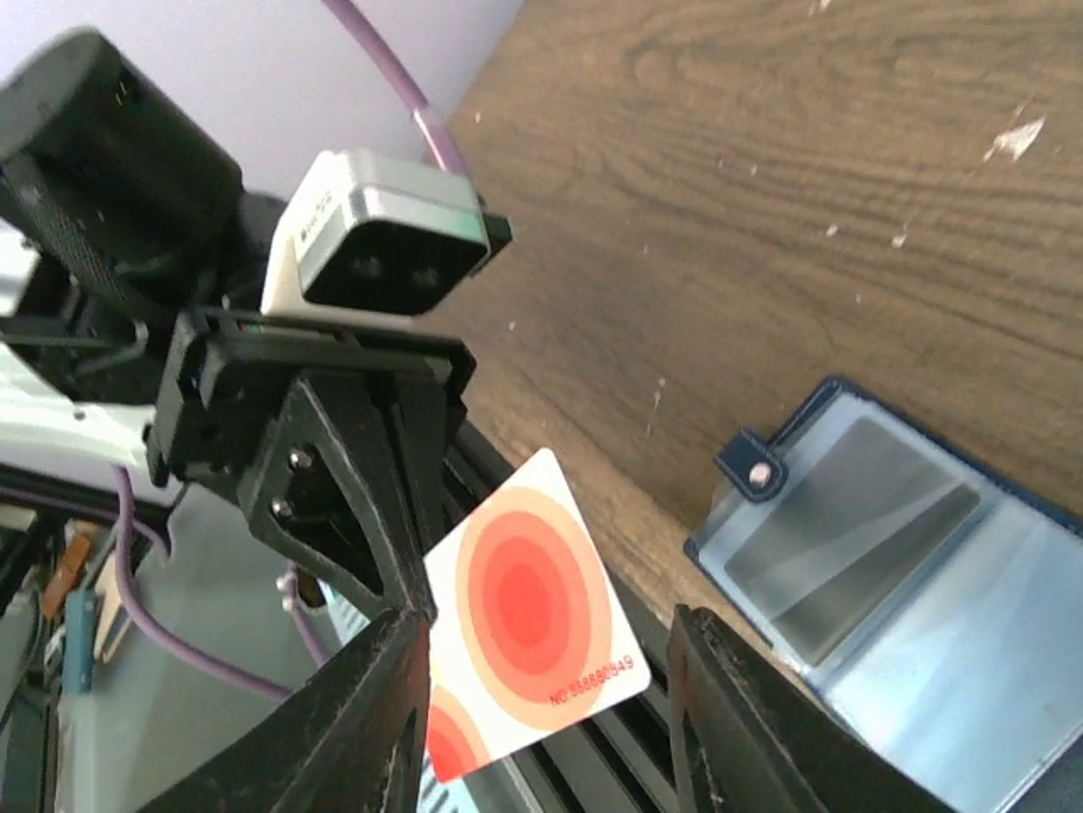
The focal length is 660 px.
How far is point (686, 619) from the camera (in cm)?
8.9
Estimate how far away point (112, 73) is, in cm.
20.0
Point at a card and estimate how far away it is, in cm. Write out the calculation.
Location: (535, 651)
Edges: (457, 528), (548, 734)
Size in pixels = √((548 − 457)² + (734 − 528)²) = 225 px
Physical size ≈ 5.3 cm
Depth = focal length × physical size / size in pixels = 660 × 5.3 / 225 = 15.5 cm
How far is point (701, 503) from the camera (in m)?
0.31
